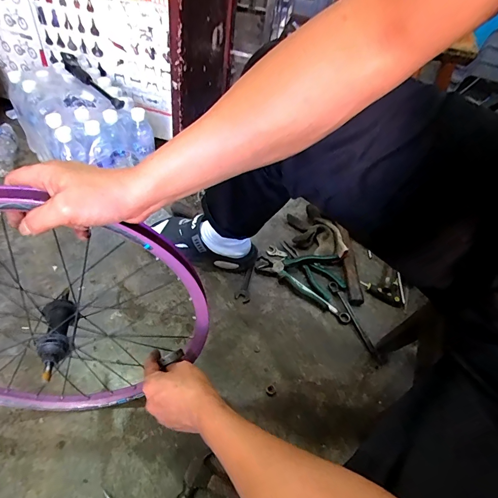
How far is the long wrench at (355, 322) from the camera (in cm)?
76.0
